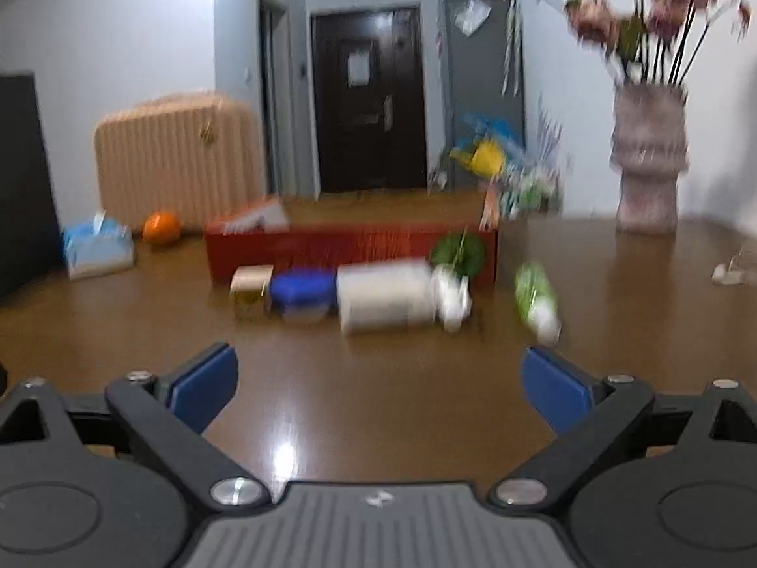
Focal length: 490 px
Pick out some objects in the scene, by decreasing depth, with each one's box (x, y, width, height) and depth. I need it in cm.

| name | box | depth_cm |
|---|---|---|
| beige suitcase | [94, 93, 171, 138] | 78.5 |
| orange fruit | [142, 211, 40, 35] | 73.8 |
| flower vase | [611, 84, 77, 150] | 66.1 |
| red cardboard box | [205, 197, 292, 91] | 52.1 |
| blue lidded container | [269, 269, 67, 53] | 44.4 |
| white plastic container | [337, 259, 99, 76] | 41.6 |
| green bottle | [515, 263, 46, 82] | 39.8 |

